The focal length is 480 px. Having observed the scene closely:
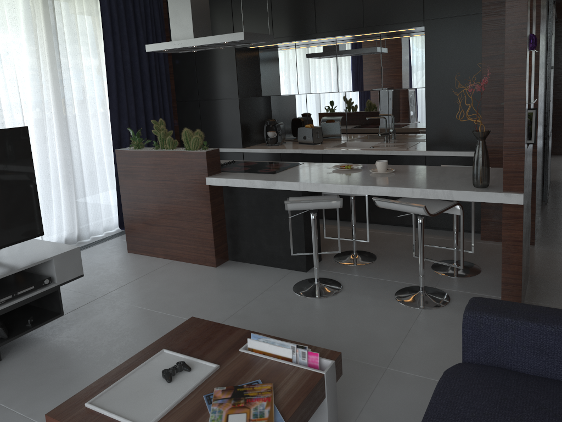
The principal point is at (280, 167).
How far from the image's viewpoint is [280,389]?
1.78 meters

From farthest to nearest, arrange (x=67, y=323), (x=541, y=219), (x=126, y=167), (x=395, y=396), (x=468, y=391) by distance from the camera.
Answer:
1. (x=541, y=219)
2. (x=126, y=167)
3. (x=67, y=323)
4. (x=395, y=396)
5. (x=468, y=391)

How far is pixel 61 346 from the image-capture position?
2868 millimetres

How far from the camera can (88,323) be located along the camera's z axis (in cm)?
315

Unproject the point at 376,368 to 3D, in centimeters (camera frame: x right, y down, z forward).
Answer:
(49, 102, 246)

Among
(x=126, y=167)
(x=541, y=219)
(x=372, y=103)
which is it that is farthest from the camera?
(x=372, y=103)

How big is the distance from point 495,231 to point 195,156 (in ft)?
8.60

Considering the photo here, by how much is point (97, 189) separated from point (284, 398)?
385 cm

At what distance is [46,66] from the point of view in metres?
4.52

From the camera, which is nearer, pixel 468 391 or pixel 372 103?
pixel 468 391

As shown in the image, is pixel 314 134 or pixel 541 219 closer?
pixel 541 219

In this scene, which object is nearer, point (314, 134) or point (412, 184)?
point (412, 184)

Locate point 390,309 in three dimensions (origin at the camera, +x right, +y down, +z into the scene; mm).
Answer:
(694, 896, 3075)

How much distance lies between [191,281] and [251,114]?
244 cm

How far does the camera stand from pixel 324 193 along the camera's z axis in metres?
3.80

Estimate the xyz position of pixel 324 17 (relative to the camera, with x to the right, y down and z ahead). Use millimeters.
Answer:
(421, -1463, 4739)

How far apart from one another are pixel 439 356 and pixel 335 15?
3276 millimetres

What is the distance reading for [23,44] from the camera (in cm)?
437

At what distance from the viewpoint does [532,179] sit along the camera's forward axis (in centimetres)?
394

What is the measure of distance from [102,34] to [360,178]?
330 centimetres

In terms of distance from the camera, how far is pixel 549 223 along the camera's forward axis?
455 centimetres

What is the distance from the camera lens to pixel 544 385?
175cm

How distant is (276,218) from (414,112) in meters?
2.19
